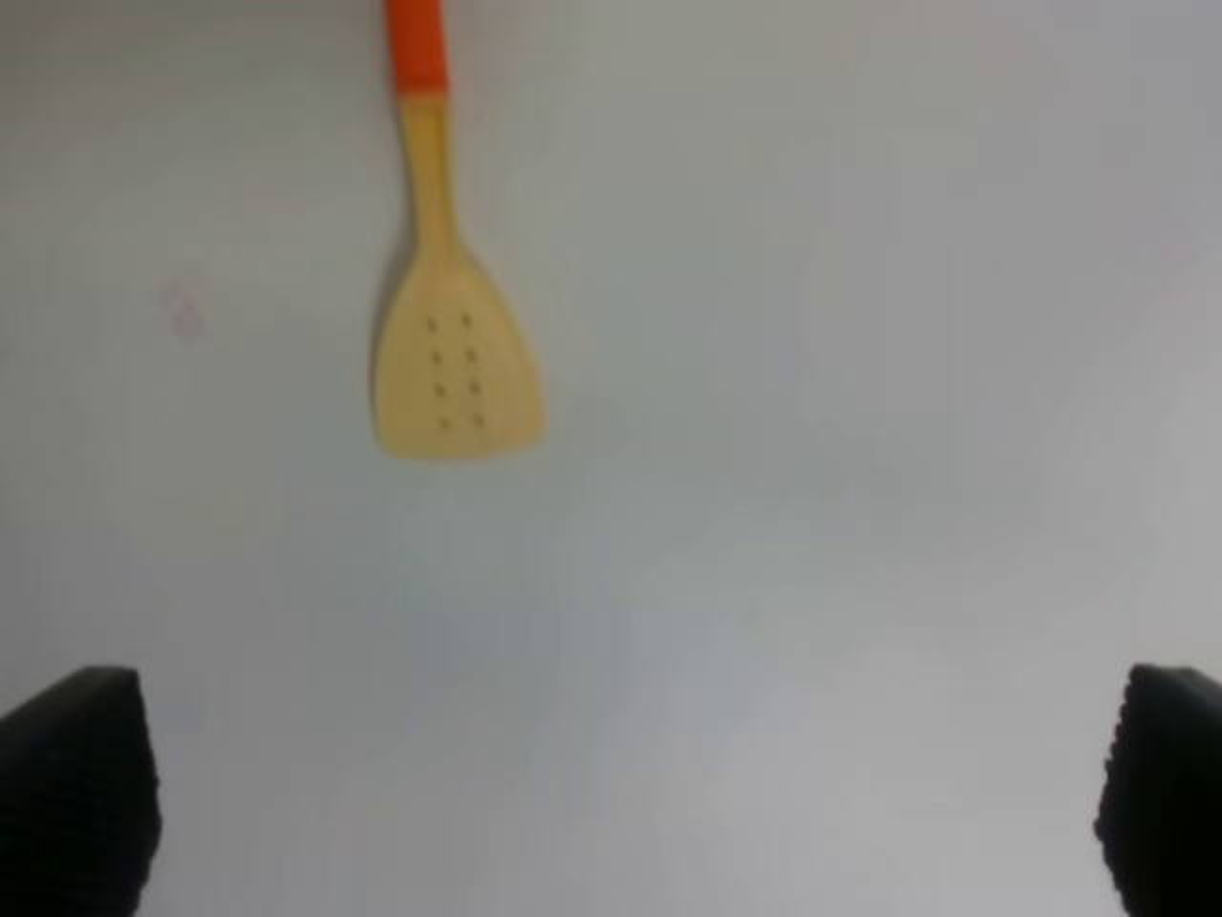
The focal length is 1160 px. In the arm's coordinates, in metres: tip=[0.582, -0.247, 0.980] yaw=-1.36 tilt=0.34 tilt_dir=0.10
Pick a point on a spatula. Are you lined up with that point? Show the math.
Spatula: at (449, 287)
Going straight down, the gripper lands at: (566, 517)
Gap right in the picture ≈ -0.034 m
Gap up in the picture ≈ 0.067 m
Picture right, in the arm's axes = (cos(yaw), sin(yaw)) = (cos(-1.36), sin(-1.36)) = (0.209, -0.978)
Picture up, in the arm's axes = (-sin(yaw), cos(yaw)) = (0.978, 0.209)
Move = gap right · picture right + gap up · picture up = -0.034 · (0.209, -0.978) + 0.067 · (0.978, 0.209) = (0.058, 0.047) m
New position = tip + move = (0.582, -0.247) + (0.058, 0.047) = (0.640, -0.200) m
Length of the move = √(0.058² + 0.047²) = 0.075 m
Lined up (within 0.02 m)? 0.075 ≥ 0.02, so no
